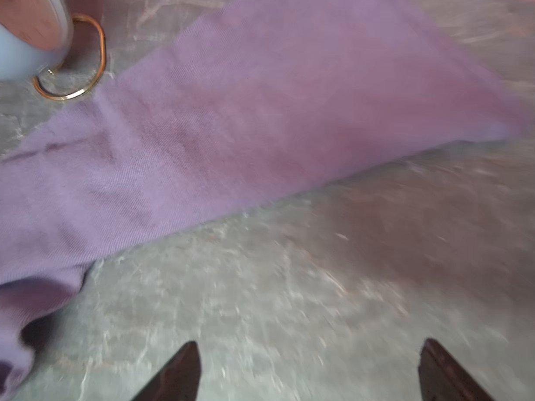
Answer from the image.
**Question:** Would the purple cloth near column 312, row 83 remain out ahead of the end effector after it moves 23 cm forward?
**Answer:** No.

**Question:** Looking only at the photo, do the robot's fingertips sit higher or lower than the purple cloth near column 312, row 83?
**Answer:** Lower.

